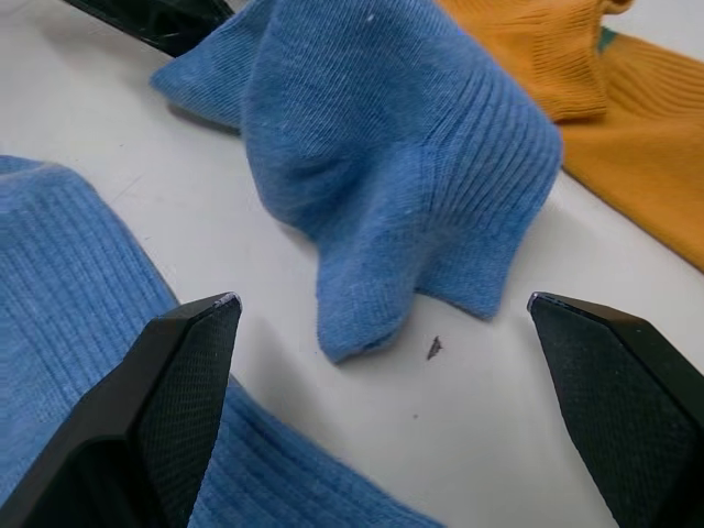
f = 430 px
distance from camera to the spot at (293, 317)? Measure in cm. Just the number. 12.0
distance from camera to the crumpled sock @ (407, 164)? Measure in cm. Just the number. 10.8
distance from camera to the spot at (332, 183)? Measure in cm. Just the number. 12.0
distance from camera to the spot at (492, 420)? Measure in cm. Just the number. 10.6
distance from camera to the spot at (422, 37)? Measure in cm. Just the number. 10.1
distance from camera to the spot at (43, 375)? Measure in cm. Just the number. 10.4
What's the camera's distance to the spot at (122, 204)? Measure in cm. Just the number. 14.1
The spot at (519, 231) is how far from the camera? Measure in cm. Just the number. 11.5
